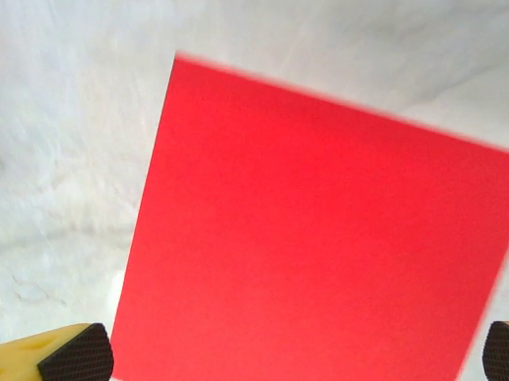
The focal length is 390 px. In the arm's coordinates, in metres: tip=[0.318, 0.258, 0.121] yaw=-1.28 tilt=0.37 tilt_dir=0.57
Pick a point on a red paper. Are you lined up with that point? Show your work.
Red paper: pixel (320, 246)
Going straight down, the gripper lands at: (317, 241)
Offset right in the image ≈ 0.001 m
Offset up in the image ≈ -0.002 m
Image right, in the arm's axes = (cos(yaw), sin(yaw)) = (cos(-1.28), sin(-1.28)) = (0.287, -0.958)
Image up, in the arm's axes = (-sin(yaw), cos(yaw)) = (0.958, 0.287)
Move = offset right × image right + offset up × image up = 0.001 × (0.287, -0.958) + (-0.002) × (0.958, 0.287) = (-0.002, -0.002) m
Target = tip + move = (0.318, 0.258) + (-0.002, -0.002) = (0.316, 0.256) m
Distance to move = √((-0.002)² + (-0.002)²) = 0.003 m
Lined up (within 0.02 m)? 0.003 < 0.02, so yes
